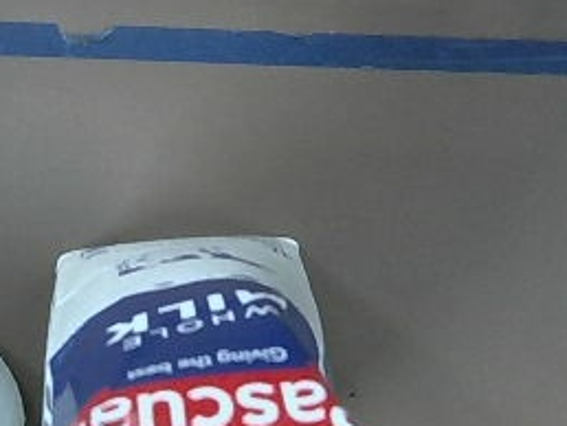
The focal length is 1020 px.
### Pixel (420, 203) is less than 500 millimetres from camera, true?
yep

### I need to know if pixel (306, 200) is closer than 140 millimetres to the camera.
nope

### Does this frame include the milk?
yep

